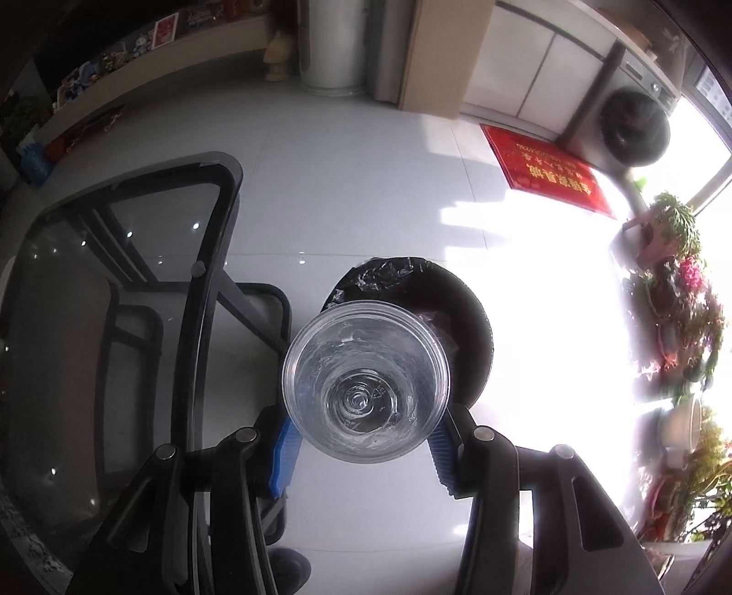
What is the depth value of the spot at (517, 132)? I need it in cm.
Roughly 112.2 cm from the viewpoint.
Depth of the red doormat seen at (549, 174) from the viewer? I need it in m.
The camera is 1.024 m from the red doormat seen at (549, 174).
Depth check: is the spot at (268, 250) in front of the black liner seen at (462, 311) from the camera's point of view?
No.
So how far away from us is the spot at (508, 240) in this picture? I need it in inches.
The depth is 33.4 in.
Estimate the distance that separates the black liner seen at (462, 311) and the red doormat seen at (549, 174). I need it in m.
About 1.130 m apart.
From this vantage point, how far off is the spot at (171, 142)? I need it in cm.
Somewhere near 95.5 cm.
